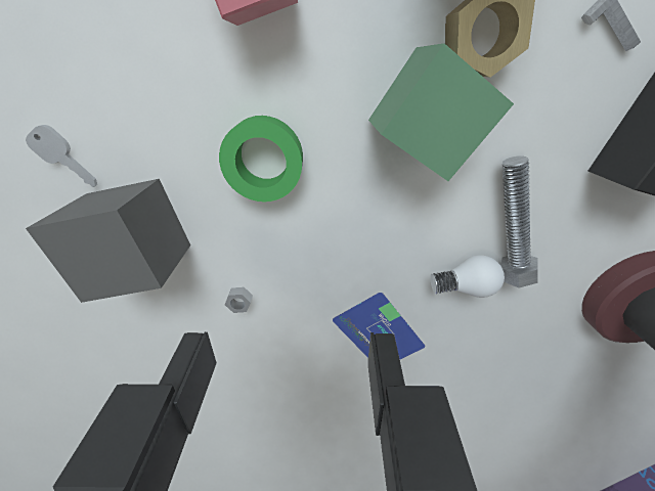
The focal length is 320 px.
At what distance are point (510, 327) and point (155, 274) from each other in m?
0.308

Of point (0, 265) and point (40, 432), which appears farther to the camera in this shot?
point (40, 432)

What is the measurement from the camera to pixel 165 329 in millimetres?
294

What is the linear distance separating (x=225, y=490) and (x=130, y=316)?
0.324 meters

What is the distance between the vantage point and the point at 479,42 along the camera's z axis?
0.620 ft

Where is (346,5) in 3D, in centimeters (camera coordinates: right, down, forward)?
(1.1, -13.4, 17.8)

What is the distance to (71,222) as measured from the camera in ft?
0.587

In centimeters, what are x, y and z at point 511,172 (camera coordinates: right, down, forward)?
(12.2, -4.9, 21.3)

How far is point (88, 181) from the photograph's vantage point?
0.220 metres

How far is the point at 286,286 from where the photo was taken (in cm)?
27.4

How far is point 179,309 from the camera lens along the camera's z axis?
283 mm

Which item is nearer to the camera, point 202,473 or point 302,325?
point 302,325

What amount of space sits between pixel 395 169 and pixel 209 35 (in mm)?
140

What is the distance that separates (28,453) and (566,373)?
2.072ft

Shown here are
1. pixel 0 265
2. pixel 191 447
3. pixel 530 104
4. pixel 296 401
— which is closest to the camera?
pixel 530 104

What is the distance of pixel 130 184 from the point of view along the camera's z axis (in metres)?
0.225

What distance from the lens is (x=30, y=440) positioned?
374mm

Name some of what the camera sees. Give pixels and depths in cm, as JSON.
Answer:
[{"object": "nut", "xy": [236, 304], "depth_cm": 27.7}, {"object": "bolt", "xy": [518, 224], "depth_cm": 22.9}, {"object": "bulb", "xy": [471, 277], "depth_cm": 24.2}, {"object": "cube", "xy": [439, 109], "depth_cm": 16.2}, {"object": "block", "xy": [114, 240], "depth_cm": 18.6}, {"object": "card", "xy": [378, 321], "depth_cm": 29.6}]
